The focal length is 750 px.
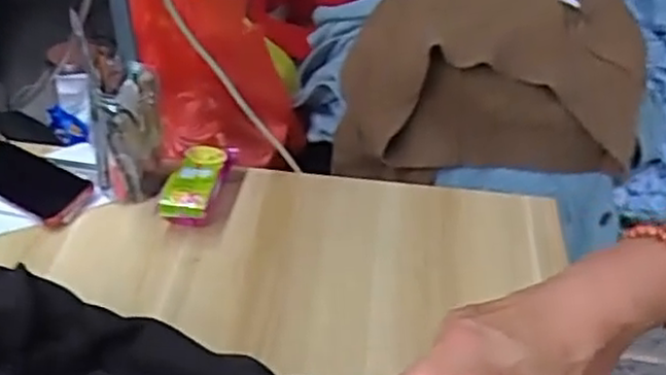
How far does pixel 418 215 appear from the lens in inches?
34.90

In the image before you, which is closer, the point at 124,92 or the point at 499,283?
the point at 124,92

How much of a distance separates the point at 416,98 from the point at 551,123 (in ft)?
0.55

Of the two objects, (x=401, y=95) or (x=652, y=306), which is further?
(x=401, y=95)

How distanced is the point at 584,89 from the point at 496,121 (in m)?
0.11

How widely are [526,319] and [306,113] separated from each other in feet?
2.49

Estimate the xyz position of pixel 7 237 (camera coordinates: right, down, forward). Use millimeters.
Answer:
(-363, 56, 799)

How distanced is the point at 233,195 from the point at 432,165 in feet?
0.89

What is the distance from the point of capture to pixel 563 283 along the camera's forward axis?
1.343 feet

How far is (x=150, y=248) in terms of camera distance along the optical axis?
81.5 cm

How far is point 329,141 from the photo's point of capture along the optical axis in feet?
3.70

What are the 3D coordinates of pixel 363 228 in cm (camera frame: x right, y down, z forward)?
(3.4, 4.7, 87.6)

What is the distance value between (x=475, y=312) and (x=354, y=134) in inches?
22.89

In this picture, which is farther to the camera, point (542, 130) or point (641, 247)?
point (542, 130)

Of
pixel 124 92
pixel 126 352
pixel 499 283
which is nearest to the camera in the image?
pixel 126 352

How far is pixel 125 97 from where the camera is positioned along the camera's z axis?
2.565ft

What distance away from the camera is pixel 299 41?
223.7 centimetres

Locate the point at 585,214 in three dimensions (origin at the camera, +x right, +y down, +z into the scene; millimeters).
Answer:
(345, 37, 1090)

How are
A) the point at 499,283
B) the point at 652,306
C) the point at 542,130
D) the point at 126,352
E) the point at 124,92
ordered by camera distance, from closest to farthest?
the point at 652,306 < the point at 126,352 < the point at 124,92 < the point at 499,283 < the point at 542,130

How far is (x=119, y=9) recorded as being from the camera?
2.553 feet

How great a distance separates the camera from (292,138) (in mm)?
1122

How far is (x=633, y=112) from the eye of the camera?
1.00 metres

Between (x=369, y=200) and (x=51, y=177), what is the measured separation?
0.38 meters
